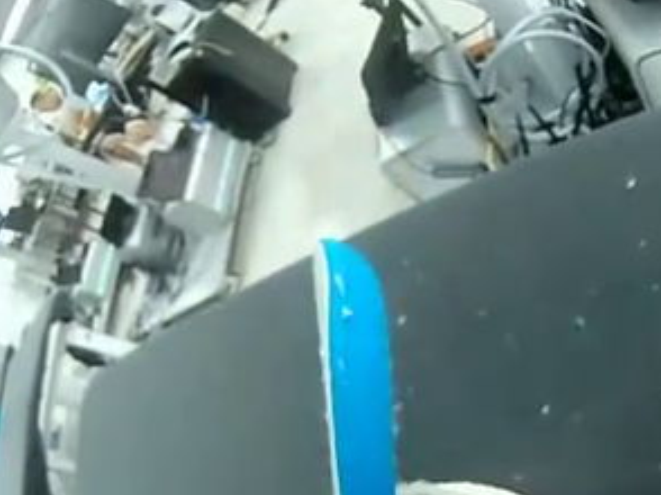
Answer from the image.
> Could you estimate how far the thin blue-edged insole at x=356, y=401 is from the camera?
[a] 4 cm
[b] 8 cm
[b]
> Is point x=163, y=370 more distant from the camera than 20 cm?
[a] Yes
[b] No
[a]
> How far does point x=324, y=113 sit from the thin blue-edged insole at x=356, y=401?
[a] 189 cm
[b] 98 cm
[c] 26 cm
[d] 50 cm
[a]
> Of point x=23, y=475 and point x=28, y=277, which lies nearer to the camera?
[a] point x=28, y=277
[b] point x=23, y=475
[b]
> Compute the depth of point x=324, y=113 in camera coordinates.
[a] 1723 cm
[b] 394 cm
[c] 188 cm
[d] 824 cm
[c]
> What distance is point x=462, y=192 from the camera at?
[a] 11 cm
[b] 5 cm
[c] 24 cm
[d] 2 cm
[c]
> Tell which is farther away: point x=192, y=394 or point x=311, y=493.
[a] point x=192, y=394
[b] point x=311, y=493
[a]
